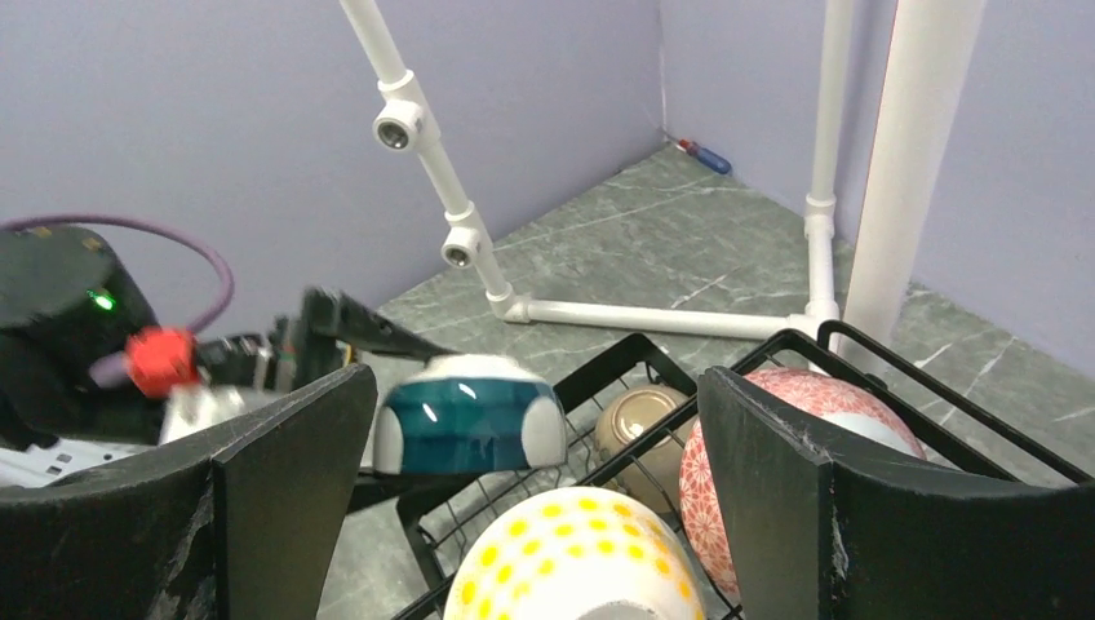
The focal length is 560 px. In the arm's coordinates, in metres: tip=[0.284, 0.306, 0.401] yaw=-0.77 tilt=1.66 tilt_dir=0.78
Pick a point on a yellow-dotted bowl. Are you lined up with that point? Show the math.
Yellow-dotted bowl: pixel (580, 556)
Spot straight below the gripper: (604, 539)
Offset right in the image ≈ -0.009 m
Offset up in the image ≈ -0.008 m
Image right, in the arm's axes = (cos(yaw), sin(yaw)) = (cos(-0.77), sin(-0.77)) = (0.718, -0.696)
Image up, in the arm's axes = (-sin(yaw), cos(yaw)) = (0.696, 0.718)
Move = offset right · image right + offset up · image up = -0.009 · (0.718, -0.696) + (-0.008) · (0.696, 0.718) = (-0.012, 0.001) m
Goal = tip + move = (0.284, 0.306) + (-0.012, 0.001) = (0.272, 0.307) m
Length of the move = √((-0.012)² + 0.001²) = 0.012 m
Lined up (within 0.02 m)? 0.012 < 0.02, so yes
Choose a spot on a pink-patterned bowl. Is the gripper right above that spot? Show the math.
Pink-patterned bowl: pixel (827, 397)
Spot straight below the gripper: (604, 539)
Offset right in the image ≈ 0.100 m
Offset up in the image ≈ 0.050 m
Image right, in the arm's axes = (cos(yaw), sin(yaw)) = (cos(-0.77), sin(-0.77)) = (0.718, -0.696)
Image up, in the arm's axes = (-sin(yaw), cos(yaw)) = (0.696, 0.718)
Move = offset right · image right + offset up · image up = 0.100 · (0.718, -0.696) + 0.050 · (0.696, 0.718) = (0.107, -0.034) m
Goal = tip + move = (0.284, 0.306) + (0.107, -0.034) = (0.391, 0.272) m
Length of the move = √(0.107² + (-0.034)²) = 0.112 m
Lined up (within 0.02 m)? 0.112 ≥ 0.02, so no
